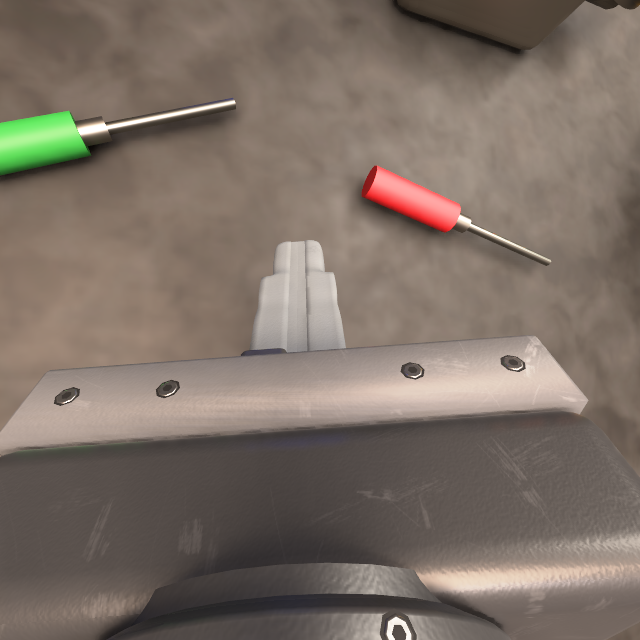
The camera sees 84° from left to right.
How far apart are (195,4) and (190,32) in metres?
0.026

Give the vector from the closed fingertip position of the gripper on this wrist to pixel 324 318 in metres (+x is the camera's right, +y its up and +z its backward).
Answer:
(0.011, -0.027, 0.053)

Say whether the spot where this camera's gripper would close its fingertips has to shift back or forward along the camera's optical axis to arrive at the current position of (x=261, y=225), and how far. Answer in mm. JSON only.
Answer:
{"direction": "forward", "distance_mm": 123}

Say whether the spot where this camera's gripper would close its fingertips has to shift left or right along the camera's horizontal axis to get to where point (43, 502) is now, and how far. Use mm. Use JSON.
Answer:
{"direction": "left", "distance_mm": 33}

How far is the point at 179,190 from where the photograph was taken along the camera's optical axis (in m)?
0.268

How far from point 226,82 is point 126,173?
0.370 ft

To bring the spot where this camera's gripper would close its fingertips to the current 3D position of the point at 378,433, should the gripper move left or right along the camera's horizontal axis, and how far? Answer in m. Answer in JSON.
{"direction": "right", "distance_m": 0.019}

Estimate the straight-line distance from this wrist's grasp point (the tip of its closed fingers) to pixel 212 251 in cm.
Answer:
13.4

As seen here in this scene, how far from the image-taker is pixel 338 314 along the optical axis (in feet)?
0.362

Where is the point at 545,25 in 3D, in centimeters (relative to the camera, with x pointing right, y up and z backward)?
(22.7, 29.6, -35.4)

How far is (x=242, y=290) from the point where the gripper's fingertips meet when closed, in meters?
0.124

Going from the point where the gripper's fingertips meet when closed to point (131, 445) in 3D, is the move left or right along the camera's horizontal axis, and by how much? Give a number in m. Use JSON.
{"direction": "left", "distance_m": 0.024}

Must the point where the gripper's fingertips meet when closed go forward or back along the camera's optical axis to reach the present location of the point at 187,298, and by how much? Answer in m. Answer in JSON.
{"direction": "forward", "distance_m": 0.100}

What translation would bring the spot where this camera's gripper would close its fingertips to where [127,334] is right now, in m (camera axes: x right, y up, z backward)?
(-0.126, -0.037, -0.086)

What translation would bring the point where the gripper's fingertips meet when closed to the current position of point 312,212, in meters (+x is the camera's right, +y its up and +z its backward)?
(0.003, 0.064, -0.138)

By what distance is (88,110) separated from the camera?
254 millimetres

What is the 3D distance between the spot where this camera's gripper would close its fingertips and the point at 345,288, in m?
0.143

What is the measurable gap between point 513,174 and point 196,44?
0.325 m

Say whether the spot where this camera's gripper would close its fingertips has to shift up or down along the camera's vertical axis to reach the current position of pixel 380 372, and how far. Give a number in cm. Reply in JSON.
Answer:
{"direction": "down", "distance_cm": 3.8}

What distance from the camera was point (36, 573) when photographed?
4.7cm
